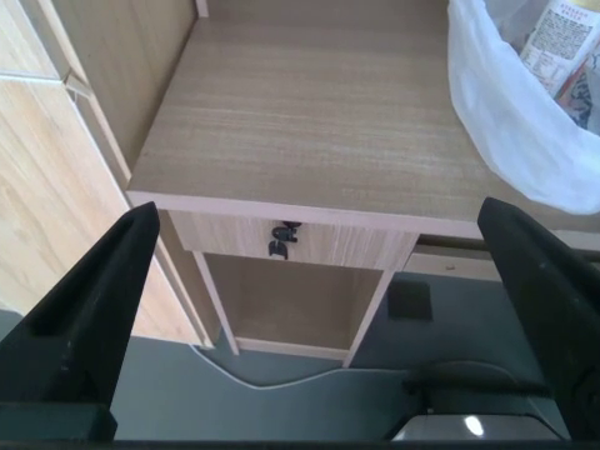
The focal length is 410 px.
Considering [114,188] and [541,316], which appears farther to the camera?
[114,188]

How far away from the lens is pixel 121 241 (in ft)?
0.346

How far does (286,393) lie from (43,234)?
674 millimetres

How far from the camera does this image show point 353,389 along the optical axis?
1025mm

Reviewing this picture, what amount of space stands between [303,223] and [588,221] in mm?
285

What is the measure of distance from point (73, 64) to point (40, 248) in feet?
1.277

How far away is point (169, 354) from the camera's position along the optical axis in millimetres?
1044

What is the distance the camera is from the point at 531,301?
0.106 m

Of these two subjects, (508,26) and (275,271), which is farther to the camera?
(275,271)

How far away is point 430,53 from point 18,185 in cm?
56.2

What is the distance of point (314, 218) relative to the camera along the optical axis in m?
0.432

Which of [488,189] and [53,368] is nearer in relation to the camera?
[53,368]

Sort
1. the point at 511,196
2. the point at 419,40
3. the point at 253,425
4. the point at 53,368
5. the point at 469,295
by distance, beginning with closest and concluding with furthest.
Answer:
the point at 53,368, the point at 511,196, the point at 419,40, the point at 253,425, the point at 469,295

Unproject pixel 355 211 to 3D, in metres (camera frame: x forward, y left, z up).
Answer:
(0.420, -0.054, 0.012)

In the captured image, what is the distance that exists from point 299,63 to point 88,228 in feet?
1.194

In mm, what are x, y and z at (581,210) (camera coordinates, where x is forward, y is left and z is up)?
(398, -259, 13)

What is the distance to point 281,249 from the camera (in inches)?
19.08

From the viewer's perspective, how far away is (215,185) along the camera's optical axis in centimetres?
43.0

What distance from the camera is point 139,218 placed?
0.378 feet

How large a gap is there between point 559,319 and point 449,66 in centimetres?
48.1

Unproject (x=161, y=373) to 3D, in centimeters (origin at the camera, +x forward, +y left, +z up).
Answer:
(102.0, 34.9, -37.3)

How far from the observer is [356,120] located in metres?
0.494

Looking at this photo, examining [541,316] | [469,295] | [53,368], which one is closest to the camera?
[53,368]
